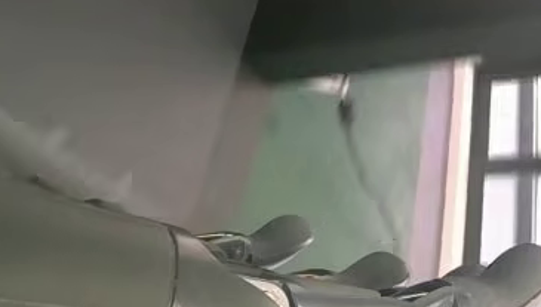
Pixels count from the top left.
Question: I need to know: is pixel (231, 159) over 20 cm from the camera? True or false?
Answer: true

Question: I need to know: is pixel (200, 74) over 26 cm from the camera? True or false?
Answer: true

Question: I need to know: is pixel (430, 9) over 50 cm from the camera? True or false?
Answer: false

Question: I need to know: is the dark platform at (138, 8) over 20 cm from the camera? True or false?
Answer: true

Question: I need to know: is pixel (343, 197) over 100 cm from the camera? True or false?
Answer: false

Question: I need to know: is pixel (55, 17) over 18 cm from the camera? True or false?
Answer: true

